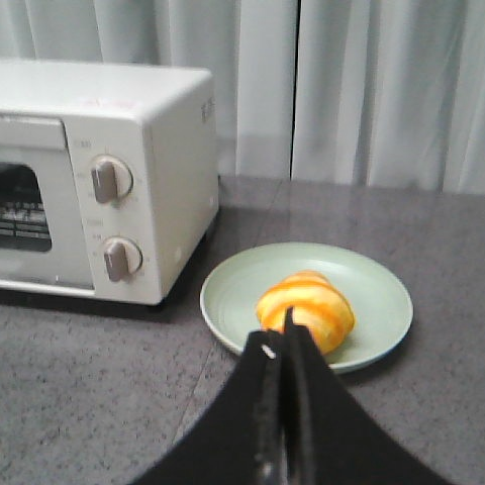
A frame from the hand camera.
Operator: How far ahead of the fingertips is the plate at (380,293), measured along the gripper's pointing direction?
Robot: Approx. 34.5 cm
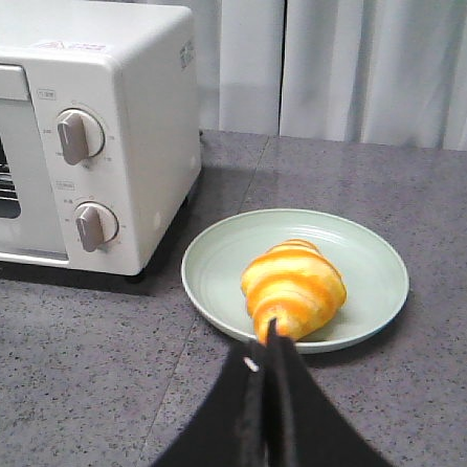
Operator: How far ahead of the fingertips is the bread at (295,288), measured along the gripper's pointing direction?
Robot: Approx. 24.2 cm
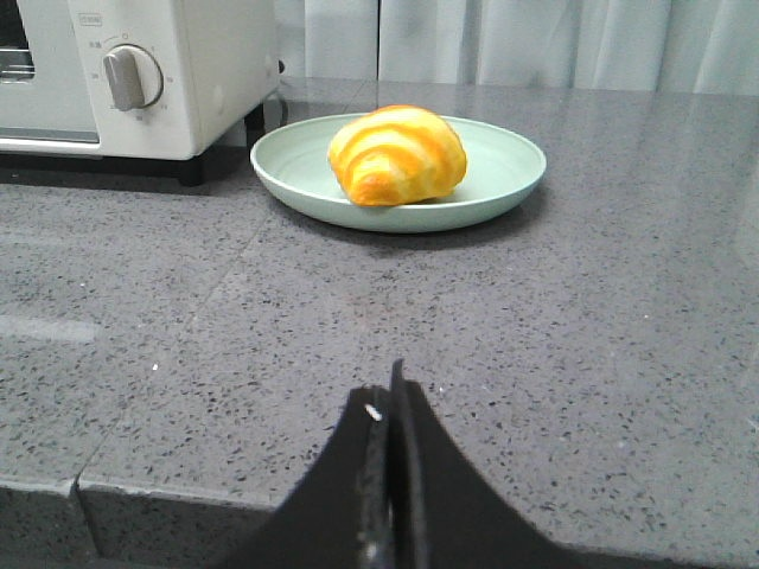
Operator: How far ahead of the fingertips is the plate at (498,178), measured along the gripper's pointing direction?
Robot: Approx. 30.6 cm
